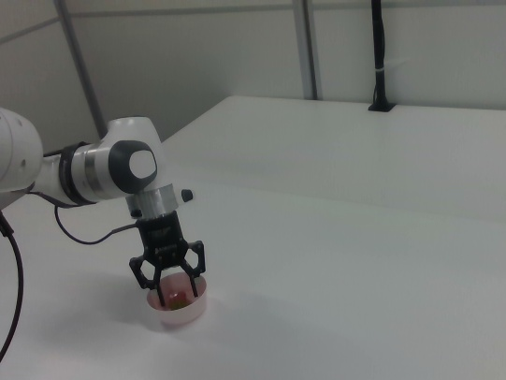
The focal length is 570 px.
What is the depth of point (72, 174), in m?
0.93
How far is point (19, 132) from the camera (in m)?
0.71
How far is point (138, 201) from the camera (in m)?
1.01
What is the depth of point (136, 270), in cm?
106.0
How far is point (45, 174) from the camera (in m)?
0.91
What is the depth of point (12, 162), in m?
0.70
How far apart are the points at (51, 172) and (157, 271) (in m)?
0.26
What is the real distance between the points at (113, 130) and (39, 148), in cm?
23.6
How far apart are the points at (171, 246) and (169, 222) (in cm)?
5.3
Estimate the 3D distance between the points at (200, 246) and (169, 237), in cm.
6.6
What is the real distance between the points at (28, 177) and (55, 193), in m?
0.21
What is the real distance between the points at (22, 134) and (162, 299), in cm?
45.8
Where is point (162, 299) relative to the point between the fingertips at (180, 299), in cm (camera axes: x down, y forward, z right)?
-0.4, -1.9, -3.0
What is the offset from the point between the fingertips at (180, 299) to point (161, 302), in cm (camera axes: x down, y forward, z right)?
0.3, -1.8, -3.2
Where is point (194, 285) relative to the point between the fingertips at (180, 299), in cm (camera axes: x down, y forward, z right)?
-3.0, -1.0, 2.9
